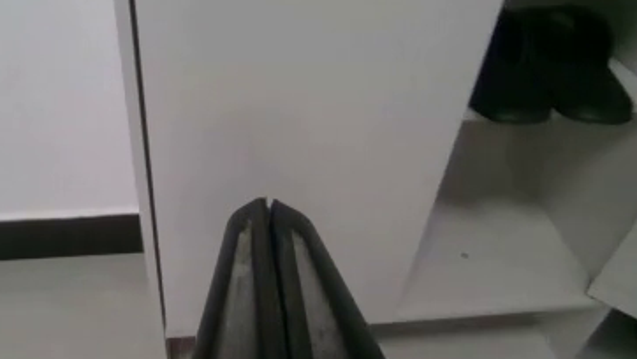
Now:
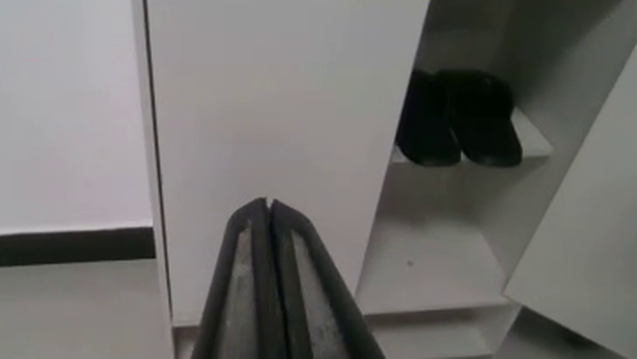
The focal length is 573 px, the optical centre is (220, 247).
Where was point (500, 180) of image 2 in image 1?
[582, 147]
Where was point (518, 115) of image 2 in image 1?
[615, 63]
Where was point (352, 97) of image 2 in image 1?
[426, 8]
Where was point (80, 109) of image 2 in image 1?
[47, 62]
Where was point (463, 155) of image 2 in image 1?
[554, 111]
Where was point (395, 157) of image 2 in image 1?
[459, 114]
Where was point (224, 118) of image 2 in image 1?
[237, 39]
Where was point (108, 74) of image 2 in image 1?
[81, 14]
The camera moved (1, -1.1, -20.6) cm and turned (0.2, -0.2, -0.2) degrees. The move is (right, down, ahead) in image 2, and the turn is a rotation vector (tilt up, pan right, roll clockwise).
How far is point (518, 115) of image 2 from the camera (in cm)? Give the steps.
In image 1: (615, 63)
Lens distortion: too large to triangulate
Estimated depth ≈ 88.8 cm
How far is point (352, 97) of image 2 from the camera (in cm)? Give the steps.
In image 1: (426, 8)
Lens distortion: small
With the camera's turn undone = (426, 8) rotated by (-0.2, 0.2, 0.2) degrees = (429, 11)
Shift in y = 11 - 97 = -86 px
Pixels from centre = 11 - 247 = -236 px
Depth = (focal length * move down - pixels from centre * move ahead) / shift = (573 * (-1.1) - (-236) * (-20.6)) / (-86) = (-630.3 - 4861.6) / (-86) = -5491.9 / (-86) = 63.9 cm
